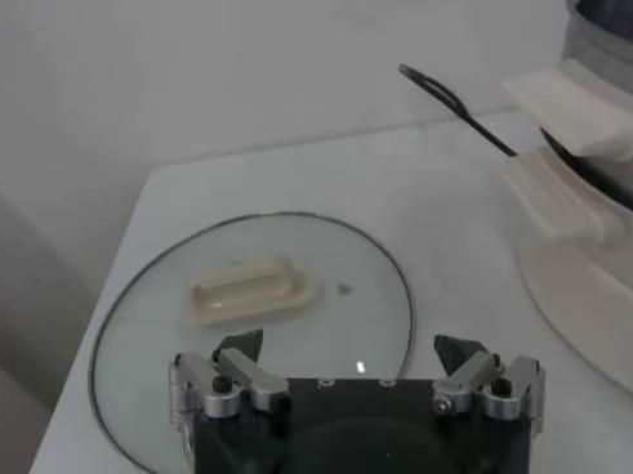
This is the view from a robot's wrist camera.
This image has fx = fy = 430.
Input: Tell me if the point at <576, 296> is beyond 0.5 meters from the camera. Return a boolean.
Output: False
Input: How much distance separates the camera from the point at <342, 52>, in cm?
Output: Approximately 52.3 centimeters
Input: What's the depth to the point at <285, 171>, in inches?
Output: Approximately 21.4 inches
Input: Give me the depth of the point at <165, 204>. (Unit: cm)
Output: Approximately 52.6 centimeters
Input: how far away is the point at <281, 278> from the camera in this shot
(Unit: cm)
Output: Approximately 33.9 centimeters
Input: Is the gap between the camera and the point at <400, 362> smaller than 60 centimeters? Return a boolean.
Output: True
